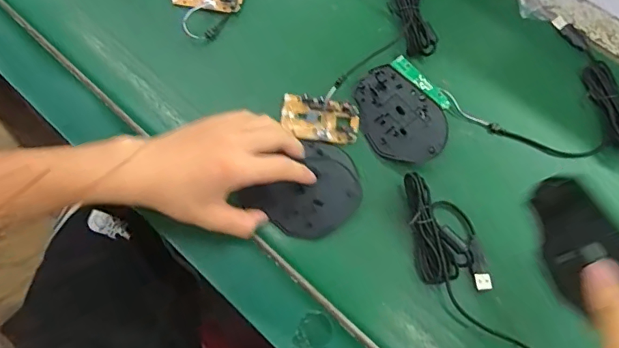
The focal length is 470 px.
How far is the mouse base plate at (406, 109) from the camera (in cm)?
47.1
